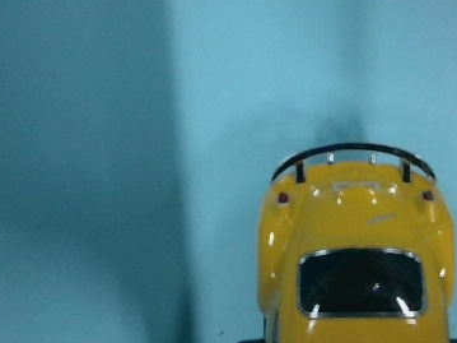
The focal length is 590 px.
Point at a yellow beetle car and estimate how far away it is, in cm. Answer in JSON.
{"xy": [358, 244], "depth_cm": 12.6}
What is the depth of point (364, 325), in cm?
12.0
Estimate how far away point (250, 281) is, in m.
0.177
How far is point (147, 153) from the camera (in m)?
0.164
